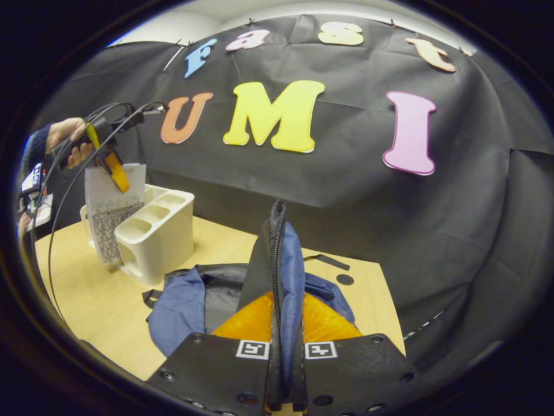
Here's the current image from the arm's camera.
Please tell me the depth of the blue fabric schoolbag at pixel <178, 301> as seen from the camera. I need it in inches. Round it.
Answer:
Looks like 11 in.
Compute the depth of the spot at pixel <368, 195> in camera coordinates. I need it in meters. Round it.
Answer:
Around 0.49 m.
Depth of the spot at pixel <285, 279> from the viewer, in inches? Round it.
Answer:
Maybe 5 in.
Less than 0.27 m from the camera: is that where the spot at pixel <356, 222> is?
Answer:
no
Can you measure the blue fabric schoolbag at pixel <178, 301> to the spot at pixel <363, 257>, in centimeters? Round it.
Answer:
Somewhere around 59 cm.
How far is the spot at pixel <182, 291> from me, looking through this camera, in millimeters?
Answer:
316 mm.
